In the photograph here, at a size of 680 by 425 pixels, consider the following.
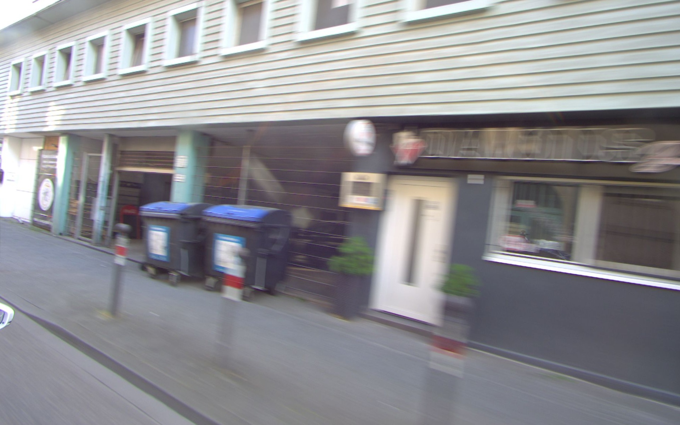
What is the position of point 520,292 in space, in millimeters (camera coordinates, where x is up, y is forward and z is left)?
(-835, 4340, -2221)

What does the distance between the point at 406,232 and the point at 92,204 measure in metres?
9.50

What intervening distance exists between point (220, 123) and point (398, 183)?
3.73m

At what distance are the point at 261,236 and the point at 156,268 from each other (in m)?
2.43

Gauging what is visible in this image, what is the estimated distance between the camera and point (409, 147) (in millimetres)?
5080

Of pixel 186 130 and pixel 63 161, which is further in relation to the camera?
pixel 63 161

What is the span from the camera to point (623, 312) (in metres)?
3.84

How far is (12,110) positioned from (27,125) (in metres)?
1.70

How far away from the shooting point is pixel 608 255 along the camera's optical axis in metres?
4.04

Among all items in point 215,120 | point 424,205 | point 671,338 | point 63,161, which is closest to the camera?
point 671,338

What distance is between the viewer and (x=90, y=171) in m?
11.0

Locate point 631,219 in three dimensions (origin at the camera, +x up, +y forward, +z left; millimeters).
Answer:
(25, 3873, -3214)

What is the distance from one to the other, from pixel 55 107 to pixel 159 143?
4.49 m

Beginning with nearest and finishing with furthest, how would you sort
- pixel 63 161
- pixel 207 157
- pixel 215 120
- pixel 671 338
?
pixel 671 338 < pixel 215 120 < pixel 207 157 < pixel 63 161

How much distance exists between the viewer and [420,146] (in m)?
5.02

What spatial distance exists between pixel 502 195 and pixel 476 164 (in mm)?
510

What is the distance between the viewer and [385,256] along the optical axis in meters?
5.52

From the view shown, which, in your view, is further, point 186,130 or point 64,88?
point 64,88

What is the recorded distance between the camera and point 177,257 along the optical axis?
19.9 ft

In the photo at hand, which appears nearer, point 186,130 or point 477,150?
point 477,150

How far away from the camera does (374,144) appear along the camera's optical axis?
538 cm

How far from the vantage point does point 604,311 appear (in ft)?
12.9

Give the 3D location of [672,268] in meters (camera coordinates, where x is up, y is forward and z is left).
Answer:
(-0.48, 3.73, -3.52)
